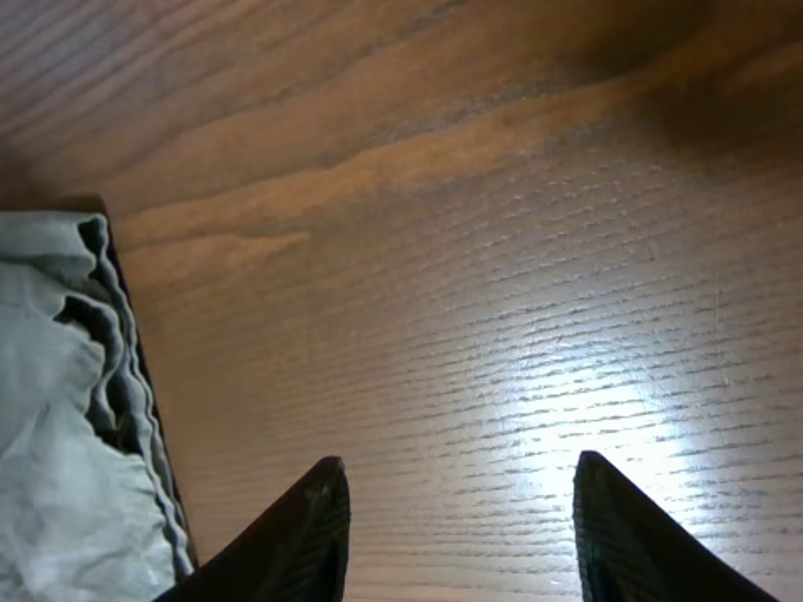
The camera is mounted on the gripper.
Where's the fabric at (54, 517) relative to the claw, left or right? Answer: Left!
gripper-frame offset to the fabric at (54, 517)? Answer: Left by 219 mm, down by 157 mm and forward by 142 mm
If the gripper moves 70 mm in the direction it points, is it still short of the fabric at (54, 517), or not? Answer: Yes
